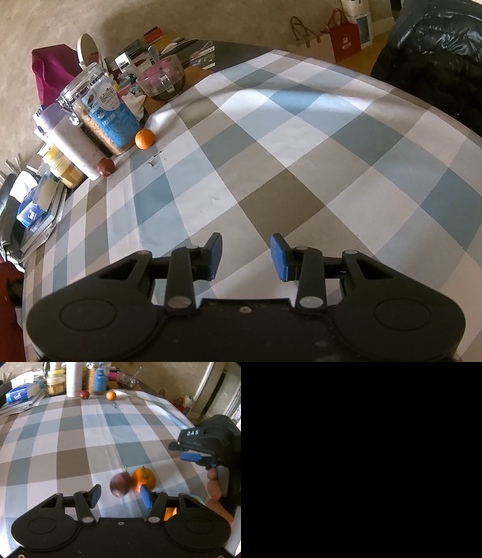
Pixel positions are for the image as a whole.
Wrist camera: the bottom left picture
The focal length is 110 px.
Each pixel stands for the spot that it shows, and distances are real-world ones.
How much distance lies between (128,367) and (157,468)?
5.164 feet

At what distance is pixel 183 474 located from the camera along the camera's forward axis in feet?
0.763

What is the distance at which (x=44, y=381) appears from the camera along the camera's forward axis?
1.248 feet

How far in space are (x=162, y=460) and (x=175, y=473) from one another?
4.3 centimetres

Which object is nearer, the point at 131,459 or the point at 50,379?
the point at 131,459

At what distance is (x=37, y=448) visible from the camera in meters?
0.196

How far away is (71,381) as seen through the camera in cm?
30.0

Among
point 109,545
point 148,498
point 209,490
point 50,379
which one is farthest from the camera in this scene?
point 50,379

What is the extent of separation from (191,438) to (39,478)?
10.00 inches

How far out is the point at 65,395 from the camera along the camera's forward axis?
0.357m

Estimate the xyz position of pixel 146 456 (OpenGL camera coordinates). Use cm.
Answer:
(5.5, 0.9, -24.1)

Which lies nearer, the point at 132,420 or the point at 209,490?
the point at 209,490

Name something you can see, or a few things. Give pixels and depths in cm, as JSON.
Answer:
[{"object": "white bottle", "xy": [74, 378], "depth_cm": 29.5}, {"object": "yellow-lidded jar", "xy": [56, 383], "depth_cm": 31.0}, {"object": "checked tablecloth", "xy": [75, 440], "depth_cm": 22.8}]

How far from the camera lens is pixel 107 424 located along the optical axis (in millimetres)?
279

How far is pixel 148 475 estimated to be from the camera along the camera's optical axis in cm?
17.2

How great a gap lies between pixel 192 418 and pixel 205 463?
2.861 meters

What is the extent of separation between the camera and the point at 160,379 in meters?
1.388

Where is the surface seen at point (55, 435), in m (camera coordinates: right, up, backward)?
(-0.154, 0.057, -0.225)
